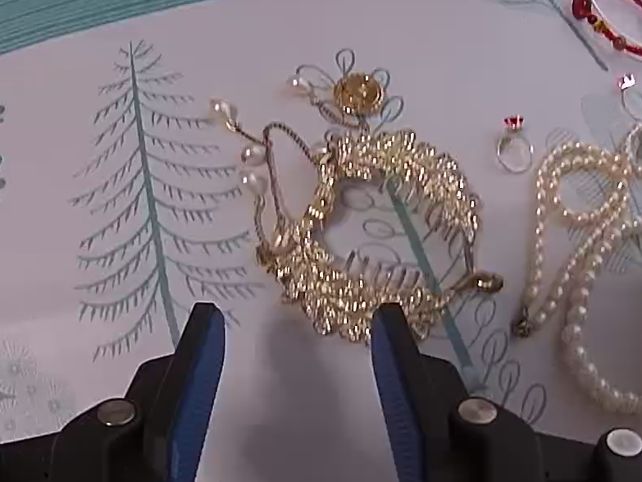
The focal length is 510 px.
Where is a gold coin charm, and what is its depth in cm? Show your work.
Pixel: (360, 94)
Endpoints: (333, 88), (383, 101)
Span in pixels = sqrt((383 - 333)^2 + (101 - 88)^2) = 52 px
Physical span: about 2.0 cm
Depth = focal length * physical span / span in pixels = 510 * 2.0 / 52 = 19.6 cm
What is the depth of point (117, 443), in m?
0.069
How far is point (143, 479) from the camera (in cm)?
6.6
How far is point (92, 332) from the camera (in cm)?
15.0
